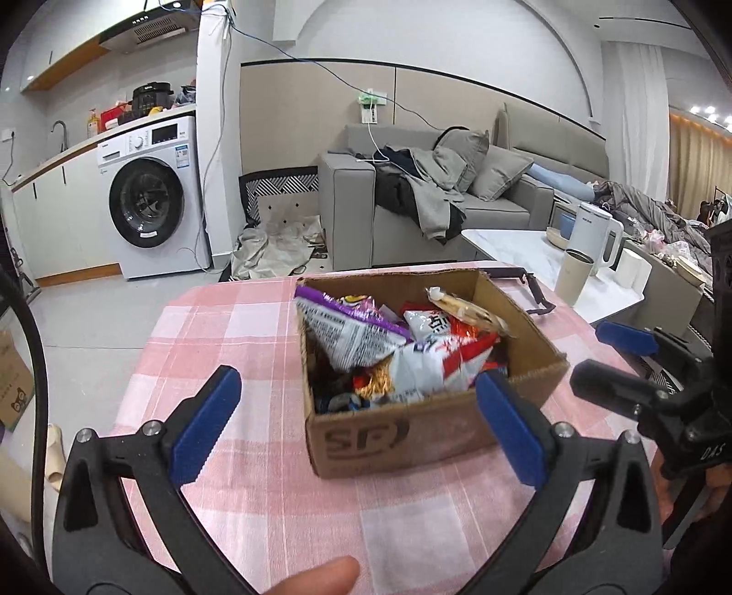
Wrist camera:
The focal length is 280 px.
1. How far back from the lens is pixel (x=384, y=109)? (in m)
1.65 m from the camera.
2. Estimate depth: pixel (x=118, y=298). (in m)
Pixel (x=118, y=298) sits about 1.15 m away.
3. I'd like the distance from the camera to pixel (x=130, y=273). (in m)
1.26 m.
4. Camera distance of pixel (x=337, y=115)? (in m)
Estimated at 1.62 m.
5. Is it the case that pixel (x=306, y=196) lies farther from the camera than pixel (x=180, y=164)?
yes
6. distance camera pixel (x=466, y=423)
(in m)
Around 0.17 m.
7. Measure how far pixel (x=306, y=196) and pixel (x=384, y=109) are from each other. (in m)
0.82 m or so.
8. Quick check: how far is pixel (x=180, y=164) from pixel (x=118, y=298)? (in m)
They're about 0.81 m apart.
